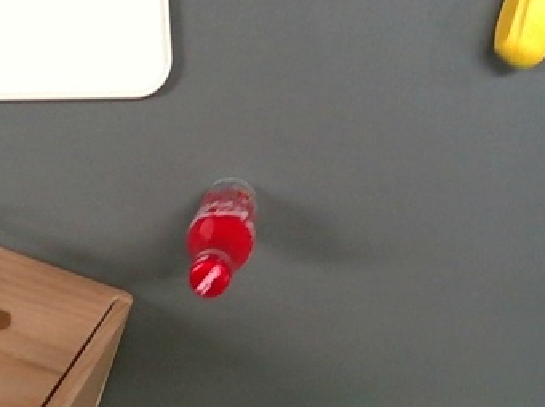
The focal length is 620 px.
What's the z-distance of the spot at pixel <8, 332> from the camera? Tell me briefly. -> Looks like 0.464 metres.
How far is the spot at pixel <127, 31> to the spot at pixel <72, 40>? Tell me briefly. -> That's roughly 0.049 metres.
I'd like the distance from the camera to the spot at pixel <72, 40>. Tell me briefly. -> It's roughly 0.541 metres from the lens.
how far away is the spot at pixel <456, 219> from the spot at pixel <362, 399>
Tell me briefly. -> approx 0.214 metres
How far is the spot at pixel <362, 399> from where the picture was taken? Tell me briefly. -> It's 0.642 metres away.
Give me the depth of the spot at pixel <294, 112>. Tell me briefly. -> About 0.561 metres.
